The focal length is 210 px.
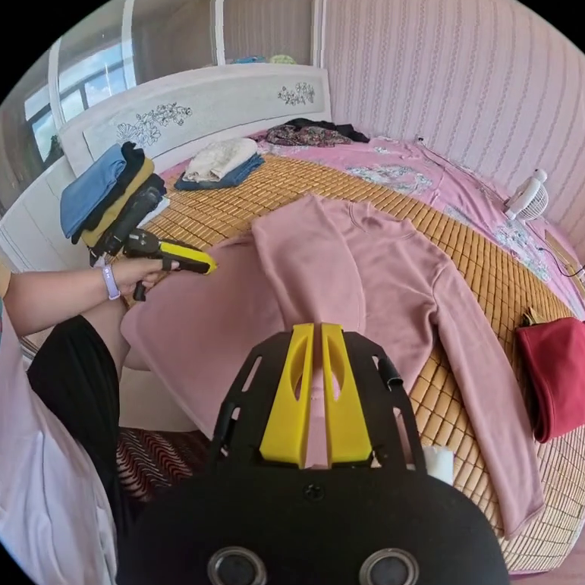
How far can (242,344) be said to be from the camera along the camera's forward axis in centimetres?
32.4

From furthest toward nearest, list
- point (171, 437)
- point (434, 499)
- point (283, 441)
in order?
point (171, 437) > point (283, 441) > point (434, 499)

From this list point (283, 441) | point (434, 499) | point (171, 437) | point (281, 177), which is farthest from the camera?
point (281, 177)

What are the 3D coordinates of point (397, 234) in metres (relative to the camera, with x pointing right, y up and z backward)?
(0.248, 0.148, -0.468)

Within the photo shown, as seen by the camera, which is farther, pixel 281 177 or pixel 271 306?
pixel 281 177

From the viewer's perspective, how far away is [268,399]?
7.1cm

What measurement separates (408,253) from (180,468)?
27.40 inches

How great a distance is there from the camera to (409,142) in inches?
48.13

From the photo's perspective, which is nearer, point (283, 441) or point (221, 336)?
point (283, 441)

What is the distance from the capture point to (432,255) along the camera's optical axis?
419mm

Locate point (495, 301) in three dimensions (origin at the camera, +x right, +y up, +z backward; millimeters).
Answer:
(470, -1, -355)

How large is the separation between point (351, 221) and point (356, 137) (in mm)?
1049

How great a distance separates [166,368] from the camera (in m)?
0.31

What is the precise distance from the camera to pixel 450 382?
0.26 m

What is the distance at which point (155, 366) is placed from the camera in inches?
12.51

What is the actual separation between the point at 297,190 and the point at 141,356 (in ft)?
2.00

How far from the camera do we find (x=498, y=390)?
0.752 feet

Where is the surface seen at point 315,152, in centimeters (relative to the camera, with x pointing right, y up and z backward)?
(9.3, 68.9, -93.3)

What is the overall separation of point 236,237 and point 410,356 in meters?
0.43

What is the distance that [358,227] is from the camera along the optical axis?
0.50 meters

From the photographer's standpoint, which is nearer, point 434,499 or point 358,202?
point 434,499

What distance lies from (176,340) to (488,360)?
559 millimetres

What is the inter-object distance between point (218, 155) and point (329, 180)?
418 millimetres
